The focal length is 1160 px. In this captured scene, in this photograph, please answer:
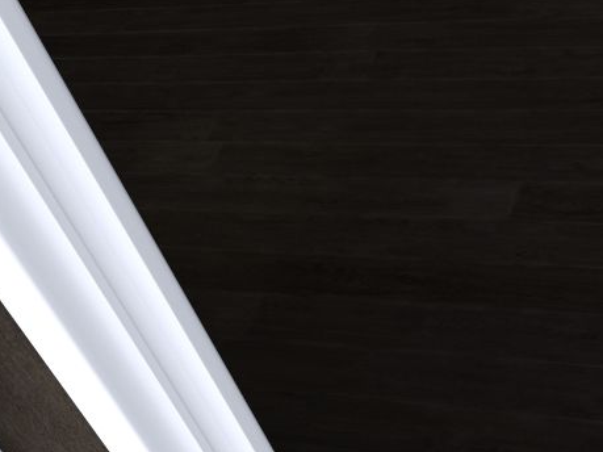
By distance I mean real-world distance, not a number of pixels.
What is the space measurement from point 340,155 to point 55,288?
93.4 inches

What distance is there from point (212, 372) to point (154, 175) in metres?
2.51

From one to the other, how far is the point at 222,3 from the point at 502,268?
4.46ft

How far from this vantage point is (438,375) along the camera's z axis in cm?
209

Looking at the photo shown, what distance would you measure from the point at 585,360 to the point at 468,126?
0.70 m

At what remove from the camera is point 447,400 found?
205cm

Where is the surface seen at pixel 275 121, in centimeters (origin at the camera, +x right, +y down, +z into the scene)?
(-6, -25, 276)

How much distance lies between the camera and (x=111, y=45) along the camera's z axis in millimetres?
3236

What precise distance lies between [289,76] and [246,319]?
30.2 inches

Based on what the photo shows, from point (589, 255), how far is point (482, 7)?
2.92 ft

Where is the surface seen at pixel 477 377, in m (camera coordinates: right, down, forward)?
(0.31, 0.27, 2.06)

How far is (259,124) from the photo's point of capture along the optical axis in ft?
9.11

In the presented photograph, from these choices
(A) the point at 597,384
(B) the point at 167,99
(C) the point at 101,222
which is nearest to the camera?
(C) the point at 101,222

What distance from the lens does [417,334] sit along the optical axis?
217 centimetres

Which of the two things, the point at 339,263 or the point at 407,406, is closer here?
the point at 407,406

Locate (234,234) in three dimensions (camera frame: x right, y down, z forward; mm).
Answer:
(-141, 16, 2527)

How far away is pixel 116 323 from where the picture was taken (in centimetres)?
25

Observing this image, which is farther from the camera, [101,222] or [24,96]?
[101,222]

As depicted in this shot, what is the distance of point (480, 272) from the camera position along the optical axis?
223cm

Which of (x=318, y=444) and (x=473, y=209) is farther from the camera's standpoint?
(x=473, y=209)

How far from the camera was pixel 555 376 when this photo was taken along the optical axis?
2.01m

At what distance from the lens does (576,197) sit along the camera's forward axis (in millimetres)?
2279

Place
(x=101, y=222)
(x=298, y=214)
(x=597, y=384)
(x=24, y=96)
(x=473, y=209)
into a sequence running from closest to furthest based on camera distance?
(x=24, y=96) < (x=101, y=222) < (x=597, y=384) < (x=473, y=209) < (x=298, y=214)
